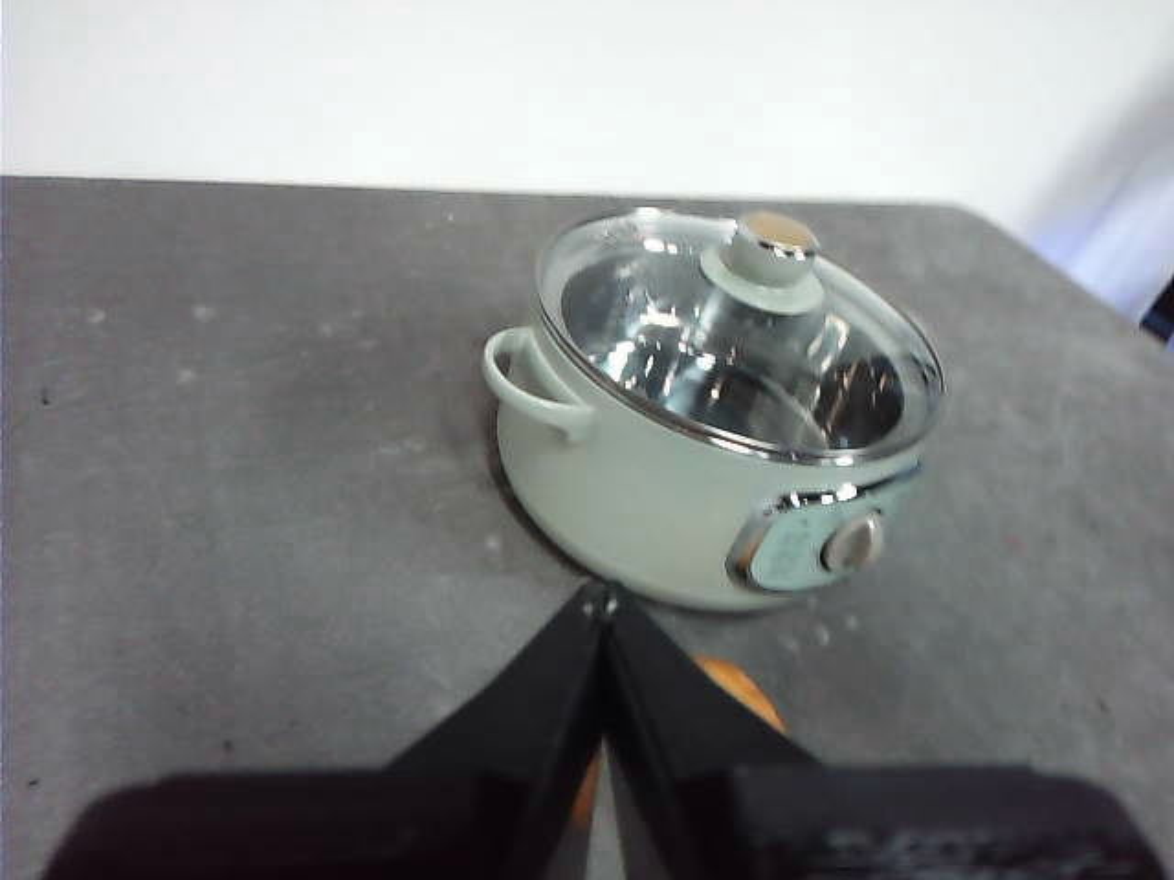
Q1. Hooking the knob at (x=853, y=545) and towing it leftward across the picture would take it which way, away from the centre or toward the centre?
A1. Toward the centre.

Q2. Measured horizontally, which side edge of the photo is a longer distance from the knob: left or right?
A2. Left.

